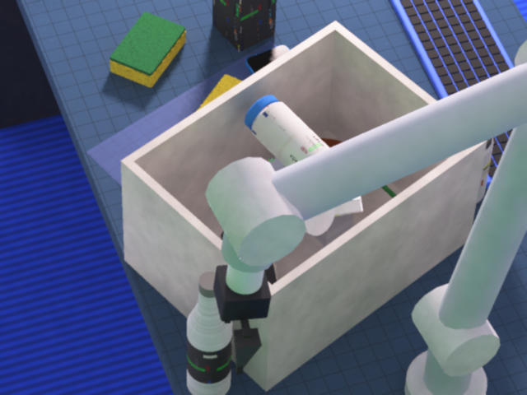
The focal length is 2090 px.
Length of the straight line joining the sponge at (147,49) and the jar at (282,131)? 0.42 m
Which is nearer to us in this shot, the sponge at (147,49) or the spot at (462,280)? the spot at (462,280)
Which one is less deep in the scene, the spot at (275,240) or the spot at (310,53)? the spot at (275,240)
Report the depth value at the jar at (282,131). 2.87 m
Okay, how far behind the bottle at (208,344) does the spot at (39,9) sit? 0.56 m
